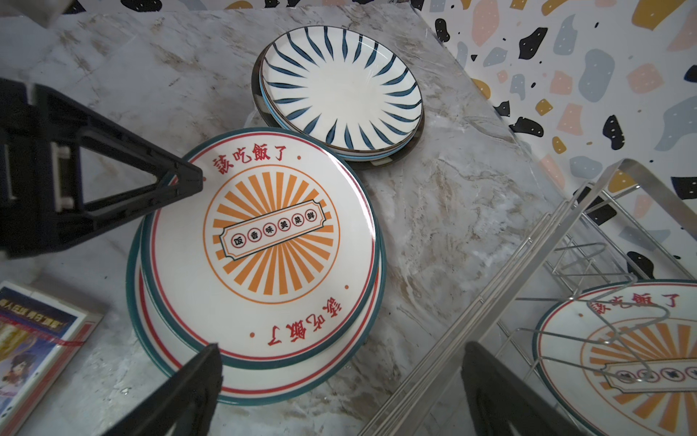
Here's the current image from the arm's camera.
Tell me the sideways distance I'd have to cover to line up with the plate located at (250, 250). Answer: 7.4 cm to the left
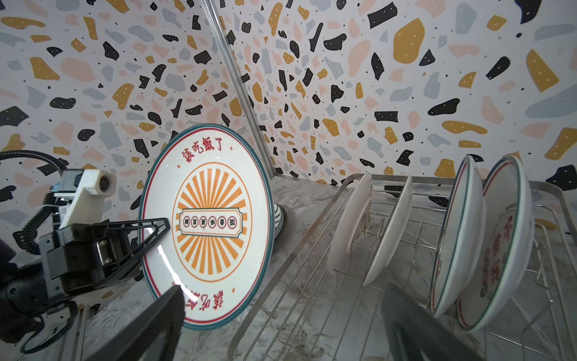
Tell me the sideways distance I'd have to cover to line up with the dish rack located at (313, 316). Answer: 5.4 cm to the right
